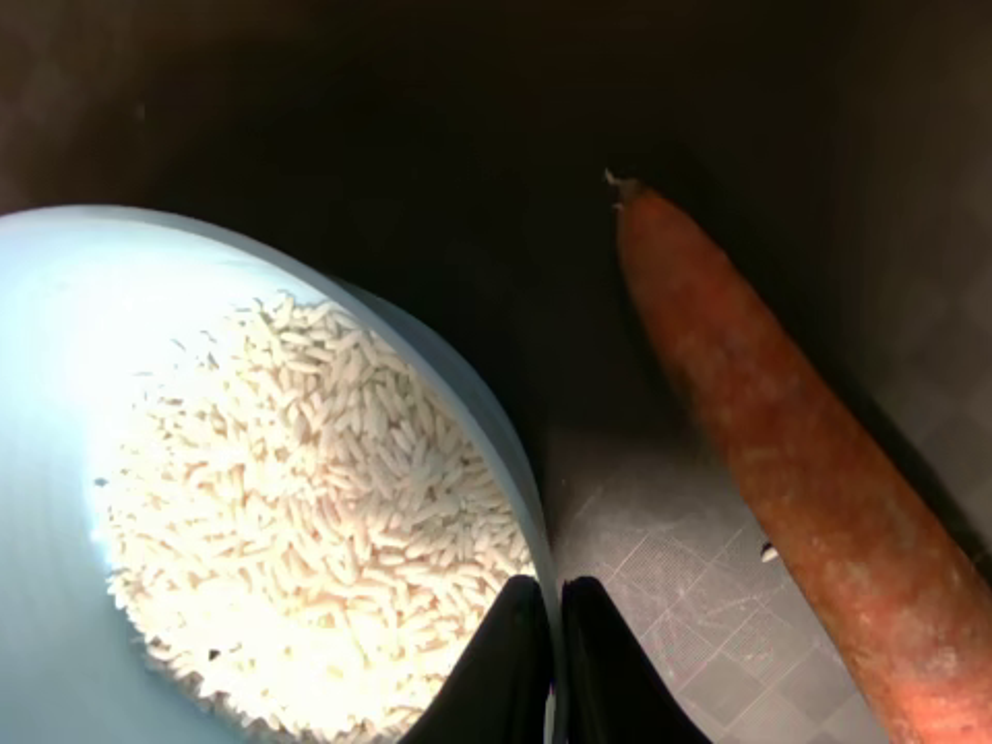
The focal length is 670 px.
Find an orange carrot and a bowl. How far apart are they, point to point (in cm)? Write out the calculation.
Orange carrot: at (951, 678), depth ≈ 9.4 cm
Bowl: at (38, 306), depth ≈ 10.9 cm
Difference across the image ≈ 15.1 cm
Depth difference = 10.9 − 9.4 = 1.5 cm
Total distance = √(difference across the image² + depth difference²) = √(15.1² + 1.5²) = 15.2 cm
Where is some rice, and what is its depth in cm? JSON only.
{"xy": [315, 538], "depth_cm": 12.5}
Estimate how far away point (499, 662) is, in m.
0.068
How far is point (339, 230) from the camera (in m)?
0.124
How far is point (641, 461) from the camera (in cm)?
12.3
